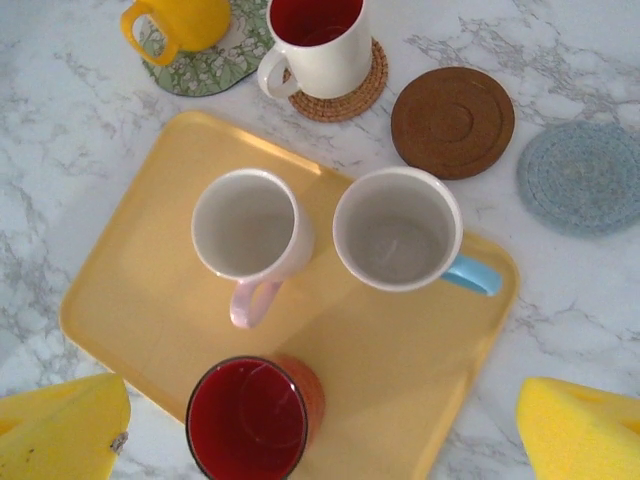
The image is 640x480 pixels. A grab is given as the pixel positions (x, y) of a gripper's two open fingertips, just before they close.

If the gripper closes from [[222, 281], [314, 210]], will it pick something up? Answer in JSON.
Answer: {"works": true}

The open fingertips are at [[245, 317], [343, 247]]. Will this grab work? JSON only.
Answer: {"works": false, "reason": "slips"}

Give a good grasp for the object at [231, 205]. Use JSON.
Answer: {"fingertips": [[240, 284], [299, 195]]}

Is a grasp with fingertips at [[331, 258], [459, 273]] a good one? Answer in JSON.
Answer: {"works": true}

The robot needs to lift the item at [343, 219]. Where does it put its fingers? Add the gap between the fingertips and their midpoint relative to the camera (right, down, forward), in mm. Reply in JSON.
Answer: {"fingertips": [[333, 250], [461, 258]], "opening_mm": 90, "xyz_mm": [54, 8, 281]}

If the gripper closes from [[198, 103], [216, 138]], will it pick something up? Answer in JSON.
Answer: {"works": false, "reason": "off_balance"}

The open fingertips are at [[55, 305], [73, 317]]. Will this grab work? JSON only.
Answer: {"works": false, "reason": "off_balance"}

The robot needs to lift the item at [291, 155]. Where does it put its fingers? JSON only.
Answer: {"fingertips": [[130, 175], [153, 190]]}

